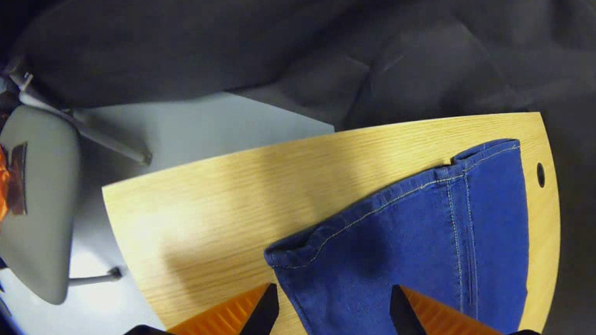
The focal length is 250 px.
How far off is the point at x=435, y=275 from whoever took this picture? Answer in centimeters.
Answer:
I'd say 21.2 cm.
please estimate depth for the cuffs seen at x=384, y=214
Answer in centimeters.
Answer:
About 20.0 cm.
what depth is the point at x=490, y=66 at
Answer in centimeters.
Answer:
42.0 cm from the camera.
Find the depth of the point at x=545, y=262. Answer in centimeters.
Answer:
I'd say 34.0 cm.
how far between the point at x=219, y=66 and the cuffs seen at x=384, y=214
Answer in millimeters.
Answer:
Looks like 622 mm.
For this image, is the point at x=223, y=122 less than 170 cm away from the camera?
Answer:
Yes.
